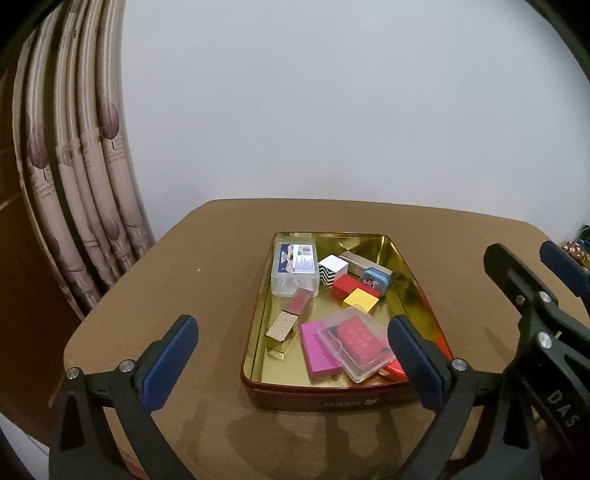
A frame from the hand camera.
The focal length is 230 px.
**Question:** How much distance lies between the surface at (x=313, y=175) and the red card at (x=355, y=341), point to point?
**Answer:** 0.496 m

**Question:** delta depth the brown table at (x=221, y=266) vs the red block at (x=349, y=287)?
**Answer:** 0.080 m

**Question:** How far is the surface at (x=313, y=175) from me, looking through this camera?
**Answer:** 0.594 m

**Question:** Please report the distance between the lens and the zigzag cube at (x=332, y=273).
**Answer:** 0.287 m

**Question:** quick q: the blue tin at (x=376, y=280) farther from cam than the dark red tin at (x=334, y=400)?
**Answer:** yes

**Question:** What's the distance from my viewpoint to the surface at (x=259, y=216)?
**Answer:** 0.524 m

